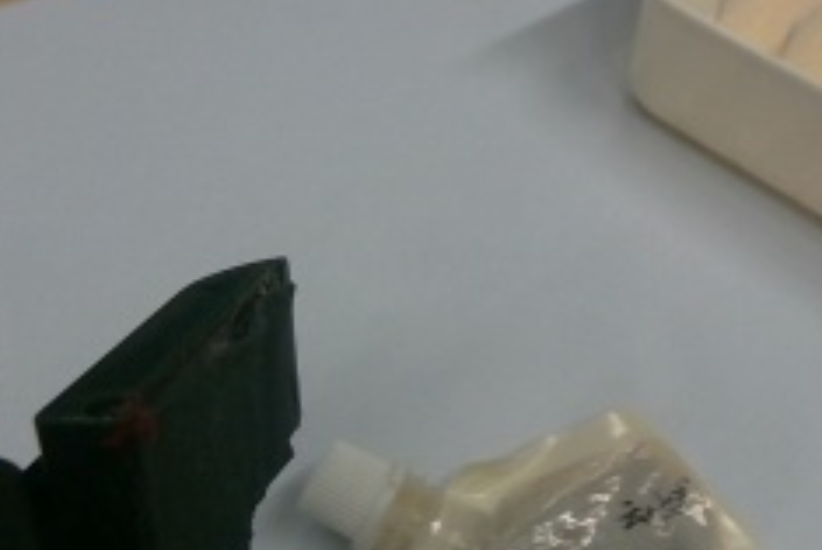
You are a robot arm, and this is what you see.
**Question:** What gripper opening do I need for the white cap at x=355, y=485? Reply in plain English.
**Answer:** Maybe 1.8 centimetres.

